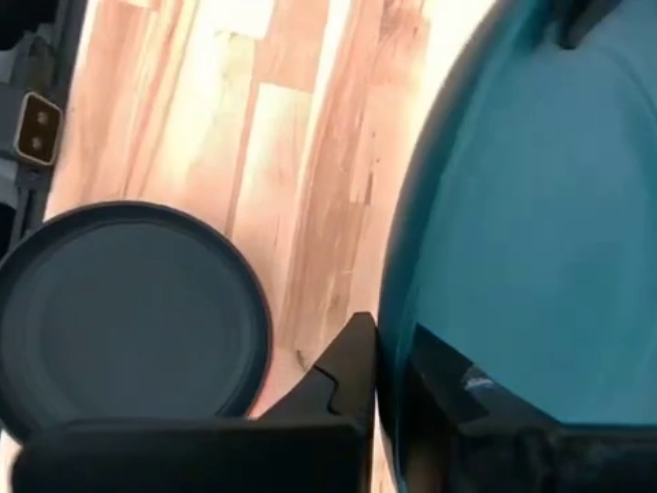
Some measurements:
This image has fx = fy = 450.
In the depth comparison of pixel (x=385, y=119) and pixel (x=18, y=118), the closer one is pixel (x=18, y=118).
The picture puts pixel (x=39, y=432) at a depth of 0.33 metres.
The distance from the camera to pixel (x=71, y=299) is 0.34 metres.
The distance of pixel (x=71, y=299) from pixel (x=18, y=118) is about 0.13 metres.
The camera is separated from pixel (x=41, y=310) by 0.33 metres.
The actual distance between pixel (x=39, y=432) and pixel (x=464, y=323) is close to 0.34 metres.
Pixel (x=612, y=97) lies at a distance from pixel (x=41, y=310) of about 0.37 metres.
